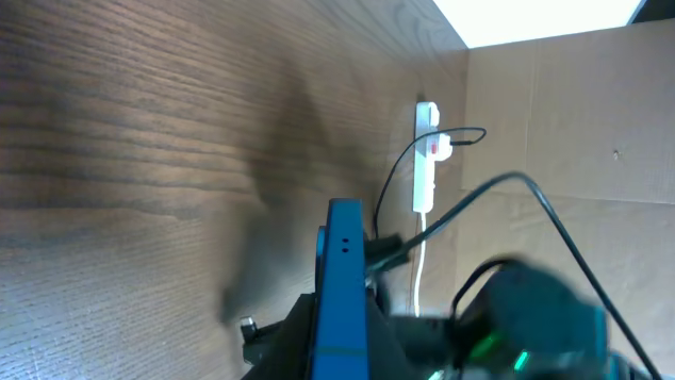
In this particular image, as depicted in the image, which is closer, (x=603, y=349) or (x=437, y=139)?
(x=603, y=349)

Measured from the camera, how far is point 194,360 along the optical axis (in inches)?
10.18

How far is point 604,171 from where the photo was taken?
2.748ft

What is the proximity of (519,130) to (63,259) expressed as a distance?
1.014 m

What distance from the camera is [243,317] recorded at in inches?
11.72

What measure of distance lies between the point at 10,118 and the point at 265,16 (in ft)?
0.661

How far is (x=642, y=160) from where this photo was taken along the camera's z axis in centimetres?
79.5

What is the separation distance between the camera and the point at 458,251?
1060 millimetres

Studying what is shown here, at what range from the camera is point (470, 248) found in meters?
1.036

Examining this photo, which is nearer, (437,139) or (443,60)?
(437,139)

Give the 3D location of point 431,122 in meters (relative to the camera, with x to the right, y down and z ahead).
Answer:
(0.174, -0.124, 0.638)

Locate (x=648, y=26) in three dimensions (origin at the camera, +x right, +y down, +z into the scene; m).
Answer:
(0.705, -0.371, 0.771)

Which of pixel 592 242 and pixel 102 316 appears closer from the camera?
pixel 102 316

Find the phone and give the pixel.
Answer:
(345, 286)

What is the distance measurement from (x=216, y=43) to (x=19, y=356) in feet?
0.722

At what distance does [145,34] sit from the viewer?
0.211 metres

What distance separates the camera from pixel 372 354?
63 mm

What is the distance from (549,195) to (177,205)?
3.127ft
